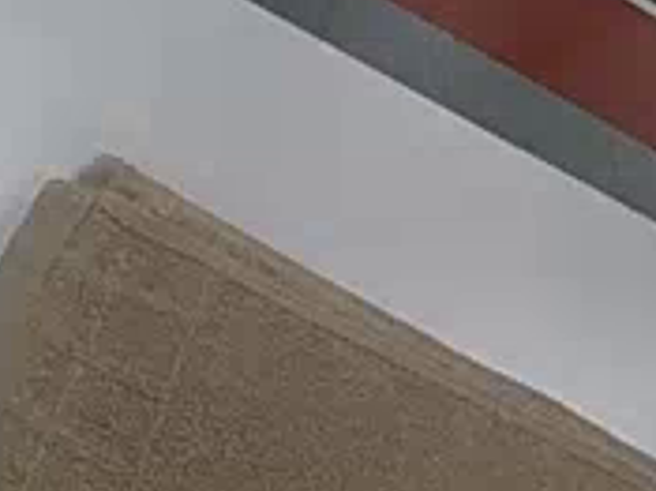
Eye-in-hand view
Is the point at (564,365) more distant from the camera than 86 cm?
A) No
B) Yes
A
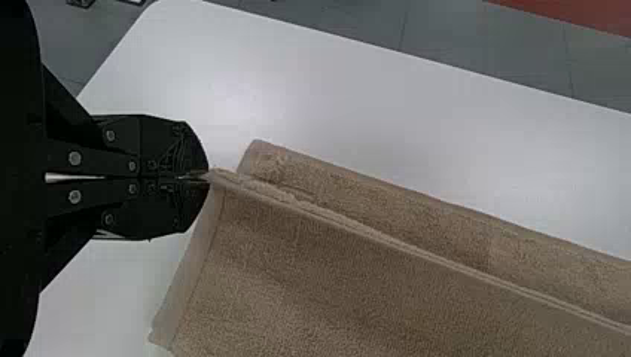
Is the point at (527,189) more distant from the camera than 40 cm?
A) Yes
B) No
B
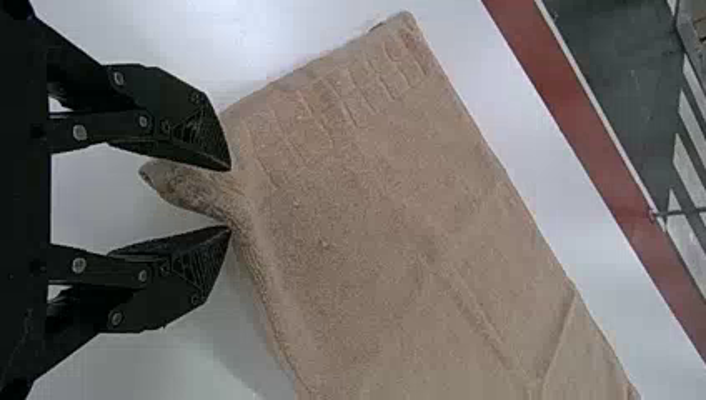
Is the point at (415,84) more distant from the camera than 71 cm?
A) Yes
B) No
B
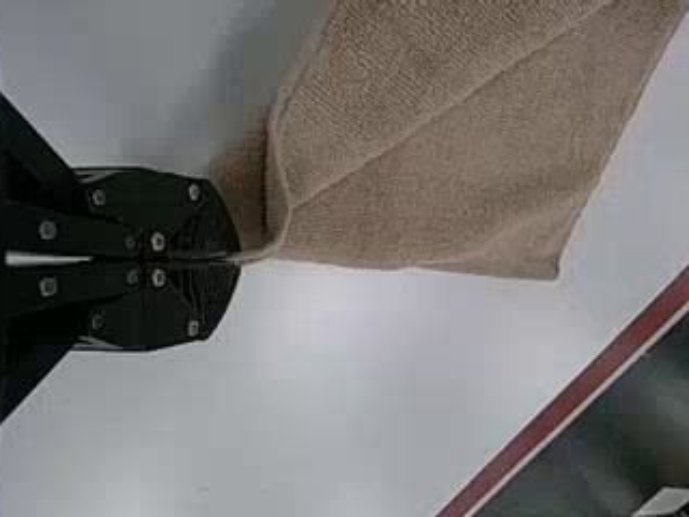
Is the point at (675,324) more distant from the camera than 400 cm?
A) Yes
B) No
B
